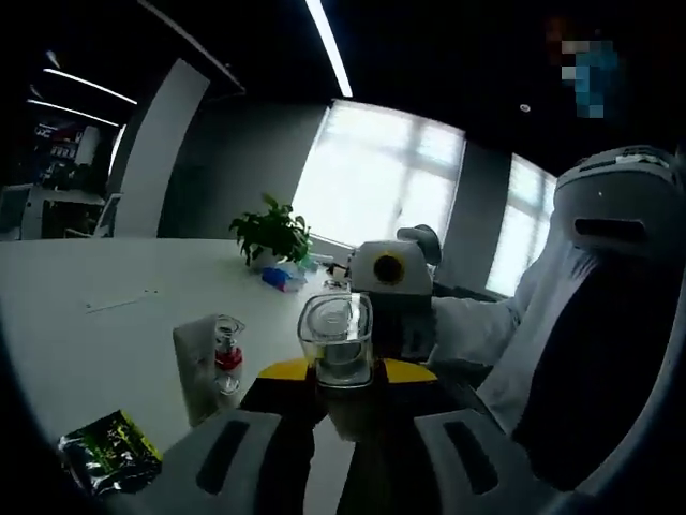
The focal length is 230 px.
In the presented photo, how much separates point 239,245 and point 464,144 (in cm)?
264.0

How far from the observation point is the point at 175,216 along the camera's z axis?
280.2 centimetres

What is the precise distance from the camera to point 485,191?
220.8 cm

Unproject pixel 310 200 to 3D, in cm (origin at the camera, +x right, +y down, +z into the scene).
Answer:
(-44.2, -68.3, 264.2)

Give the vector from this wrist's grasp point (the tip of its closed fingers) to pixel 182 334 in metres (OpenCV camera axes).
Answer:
(-0.134, 0.013, 0.020)

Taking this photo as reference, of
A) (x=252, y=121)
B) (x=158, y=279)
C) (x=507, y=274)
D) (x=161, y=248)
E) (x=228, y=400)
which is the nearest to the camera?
(x=228, y=400)

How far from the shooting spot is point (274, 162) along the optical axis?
260.5 cm

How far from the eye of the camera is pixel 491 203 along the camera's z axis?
2.200 meters

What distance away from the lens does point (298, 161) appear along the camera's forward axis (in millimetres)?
2574

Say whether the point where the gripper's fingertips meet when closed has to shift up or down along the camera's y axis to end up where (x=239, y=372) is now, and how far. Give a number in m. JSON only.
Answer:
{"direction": "down", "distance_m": 0.087}

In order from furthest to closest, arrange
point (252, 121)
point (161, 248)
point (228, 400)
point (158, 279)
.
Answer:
point (252, 121)
point (161, 248)
point (158, 279)
point (228, 400)

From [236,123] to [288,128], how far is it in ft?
3.034

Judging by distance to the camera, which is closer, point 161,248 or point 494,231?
point 161,248

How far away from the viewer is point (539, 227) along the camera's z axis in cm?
208.8

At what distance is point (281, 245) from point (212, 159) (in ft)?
9.016

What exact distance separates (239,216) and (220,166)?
2.816 ft

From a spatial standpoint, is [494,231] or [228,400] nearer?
[228,400]

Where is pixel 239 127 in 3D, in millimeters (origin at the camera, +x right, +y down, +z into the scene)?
(-1564, -1888, 2643)

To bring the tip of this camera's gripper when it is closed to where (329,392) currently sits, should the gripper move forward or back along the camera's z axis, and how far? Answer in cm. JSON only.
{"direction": "back", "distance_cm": 3.8}

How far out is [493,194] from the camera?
2.190m

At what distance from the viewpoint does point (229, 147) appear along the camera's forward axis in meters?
2.669

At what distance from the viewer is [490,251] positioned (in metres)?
2.228

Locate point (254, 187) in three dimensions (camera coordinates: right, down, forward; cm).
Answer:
(-118.6, -89.5, 264.7)

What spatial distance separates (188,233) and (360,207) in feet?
8.376

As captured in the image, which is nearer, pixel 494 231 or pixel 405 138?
pixel 494 231

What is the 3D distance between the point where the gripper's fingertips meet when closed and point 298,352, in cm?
42.4

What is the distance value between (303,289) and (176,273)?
0.558 m
